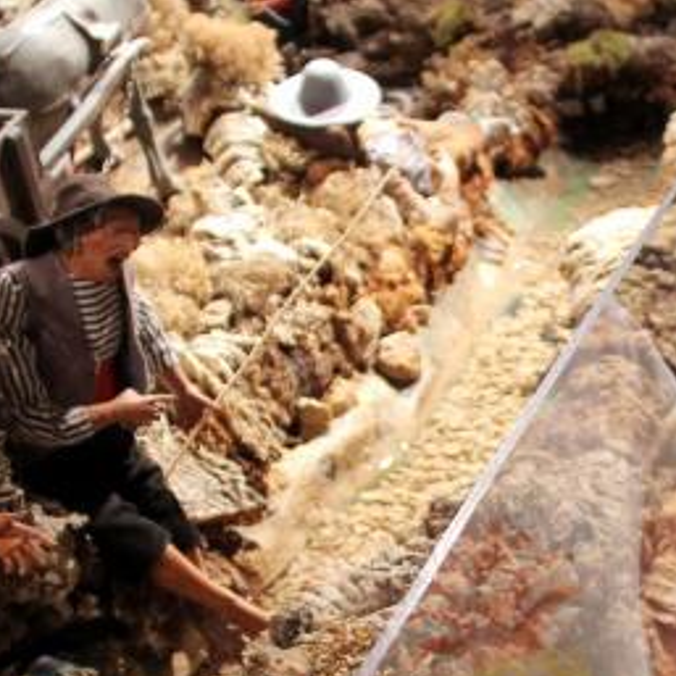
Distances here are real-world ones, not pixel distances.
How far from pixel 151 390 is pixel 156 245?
1.21 meters

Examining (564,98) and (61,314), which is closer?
(61,314)

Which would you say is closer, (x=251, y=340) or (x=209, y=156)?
(x=251, y=340)

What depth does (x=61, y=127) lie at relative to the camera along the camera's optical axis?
5.33m

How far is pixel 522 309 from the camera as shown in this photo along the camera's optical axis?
5.76 meters

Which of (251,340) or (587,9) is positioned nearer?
(251,340)

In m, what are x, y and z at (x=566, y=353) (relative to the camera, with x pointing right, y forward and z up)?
(0.30, 2.44, -0.02)

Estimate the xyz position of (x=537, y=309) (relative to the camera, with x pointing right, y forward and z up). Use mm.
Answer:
(605, 5722, 88)

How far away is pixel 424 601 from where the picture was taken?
81.3 inches

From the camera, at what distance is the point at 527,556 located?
2.17 meters

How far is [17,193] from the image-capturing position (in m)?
4.53

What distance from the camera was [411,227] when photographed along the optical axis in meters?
5.82

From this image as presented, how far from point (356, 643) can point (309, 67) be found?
298 centimetres

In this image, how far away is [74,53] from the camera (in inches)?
212

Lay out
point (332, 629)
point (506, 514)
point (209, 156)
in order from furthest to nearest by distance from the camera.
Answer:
point (209, 156) > point (332, 629) > point (506, 514)

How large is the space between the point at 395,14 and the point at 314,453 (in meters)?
2.74

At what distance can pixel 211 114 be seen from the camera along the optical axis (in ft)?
21.1

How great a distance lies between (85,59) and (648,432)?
3371mm

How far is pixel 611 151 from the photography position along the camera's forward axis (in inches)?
266

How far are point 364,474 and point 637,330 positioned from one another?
99.2 inches

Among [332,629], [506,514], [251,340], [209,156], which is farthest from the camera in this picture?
[209,156]

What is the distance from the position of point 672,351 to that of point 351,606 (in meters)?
1.75

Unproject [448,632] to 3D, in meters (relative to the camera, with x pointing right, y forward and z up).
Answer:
(0.12, 2.05, -0.32)
